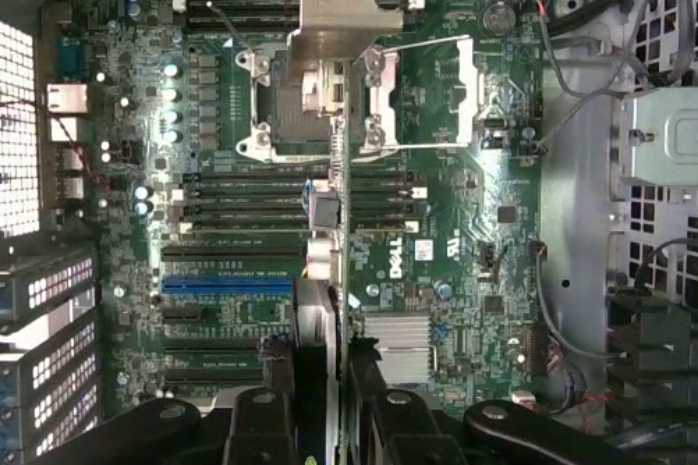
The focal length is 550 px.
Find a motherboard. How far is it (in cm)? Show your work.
Position in the image: (209, 141)
Opposite edges: (58, 187), (539, 184)
Apparent size = √((539 - 58)² + (187 - 184)²) = 481 px
True size ≈ 30.1 cm
Depth = focal length · true size / apparent size = 550 · 30.1 / 481 = 34.4 cm
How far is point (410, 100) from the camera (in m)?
0.346
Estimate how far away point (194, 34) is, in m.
0.346
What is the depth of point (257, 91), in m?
0.344
